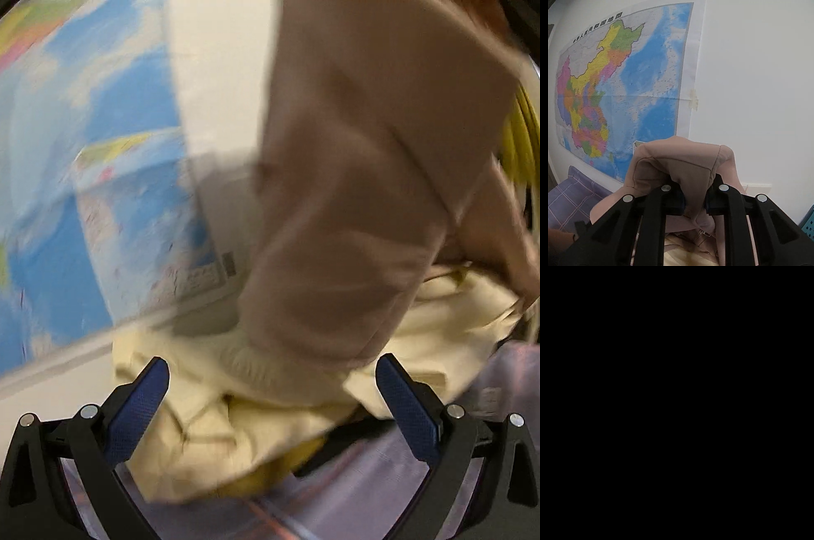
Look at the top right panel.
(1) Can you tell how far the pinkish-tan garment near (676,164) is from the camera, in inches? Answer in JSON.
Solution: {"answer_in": 3.2}
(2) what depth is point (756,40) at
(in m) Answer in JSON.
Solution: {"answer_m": 0.193}
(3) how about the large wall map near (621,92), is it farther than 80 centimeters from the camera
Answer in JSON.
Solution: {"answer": false}
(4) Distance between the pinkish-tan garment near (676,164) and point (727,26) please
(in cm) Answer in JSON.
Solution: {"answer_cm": 31.2}
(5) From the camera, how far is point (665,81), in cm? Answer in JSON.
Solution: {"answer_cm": 27.6}
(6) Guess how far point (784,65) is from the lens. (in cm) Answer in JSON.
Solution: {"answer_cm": 18.8}
